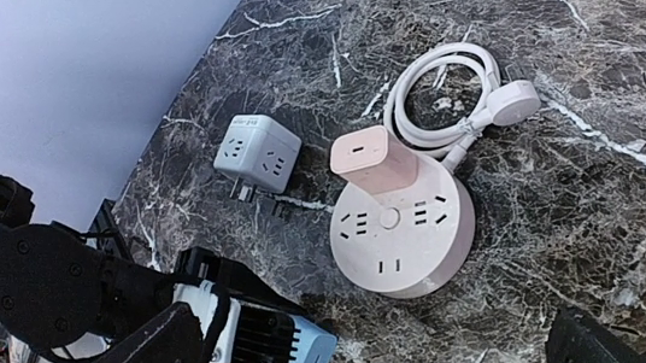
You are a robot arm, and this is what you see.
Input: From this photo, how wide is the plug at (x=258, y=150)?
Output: 0.071 m
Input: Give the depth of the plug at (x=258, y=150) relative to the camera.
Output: 0.355 m
